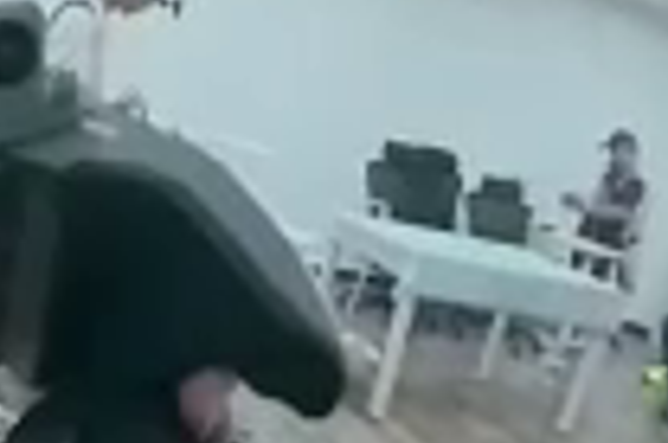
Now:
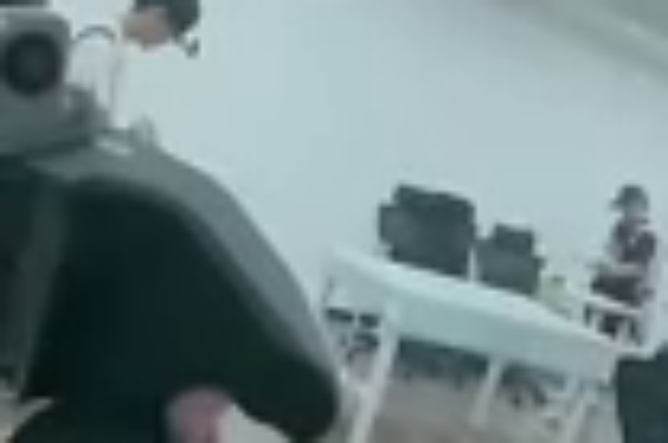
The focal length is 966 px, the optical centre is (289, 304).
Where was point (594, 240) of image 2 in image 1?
[583, 187]
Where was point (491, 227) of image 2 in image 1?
[479, 179]
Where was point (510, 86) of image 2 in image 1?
[494, 38]
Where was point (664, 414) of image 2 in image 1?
out of view
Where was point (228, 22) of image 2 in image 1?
out of view
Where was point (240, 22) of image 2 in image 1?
out of view
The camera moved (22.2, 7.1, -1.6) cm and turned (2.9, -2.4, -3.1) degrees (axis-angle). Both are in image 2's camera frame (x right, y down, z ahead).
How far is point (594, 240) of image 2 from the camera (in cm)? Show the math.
Match in image 1: (583, 187)
Lens distortion: too large to triangulate
Estimated depth ≈ 609.0 cm
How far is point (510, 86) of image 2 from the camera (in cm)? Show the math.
Match in image 1: (494, 38)
Lens distortion: too large to triangulate
Estimated depth ≈ 583.4 cm
